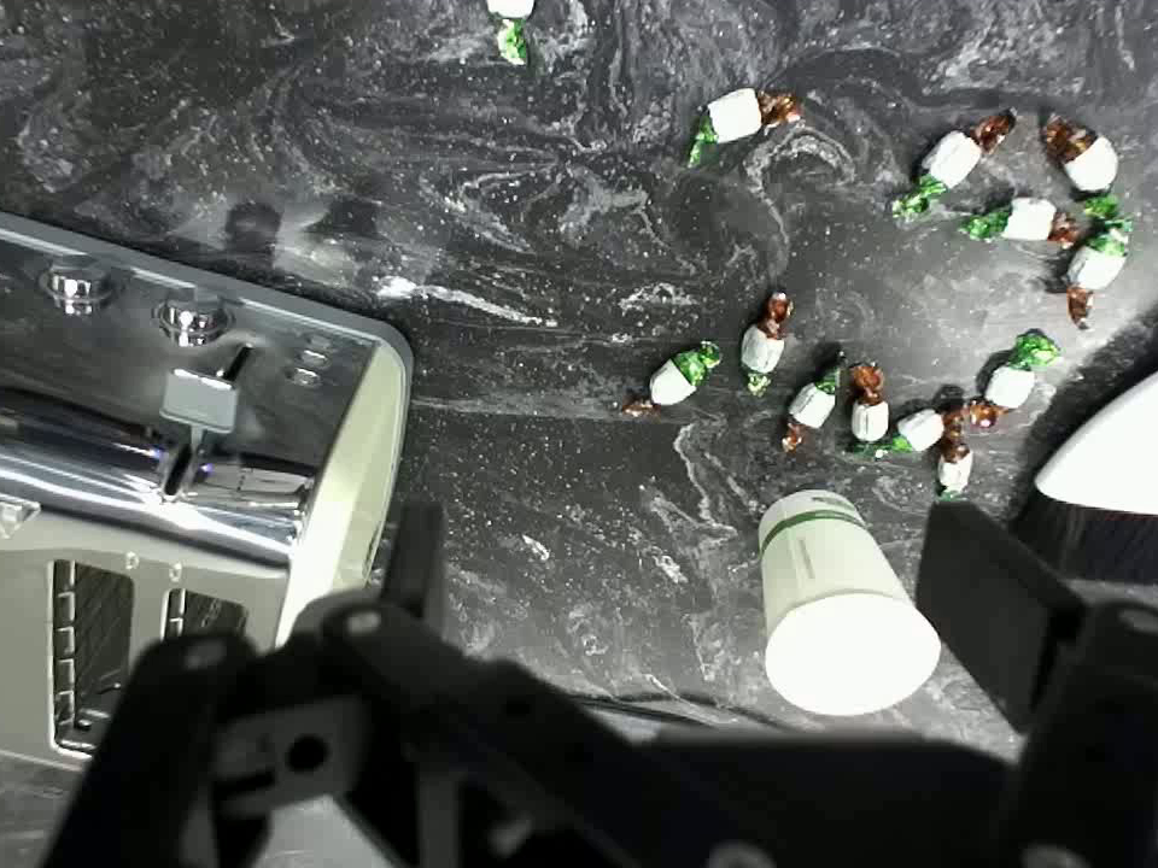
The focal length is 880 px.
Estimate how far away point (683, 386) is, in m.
0.494
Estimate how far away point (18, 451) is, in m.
0.379
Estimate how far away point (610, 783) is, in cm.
8.0
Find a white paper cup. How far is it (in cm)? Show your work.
Position in the image: (819, 579)
Opposite edges: (762, 517), (885, 707)
Apparent size = sqrt((885 - 762)**2 + (707 - 517)**2) = 226 px
True size ~ 12.5 cm
Depth = focal length * true size / apparent size = 880 * 12.5 / 226 = 48.7 cm
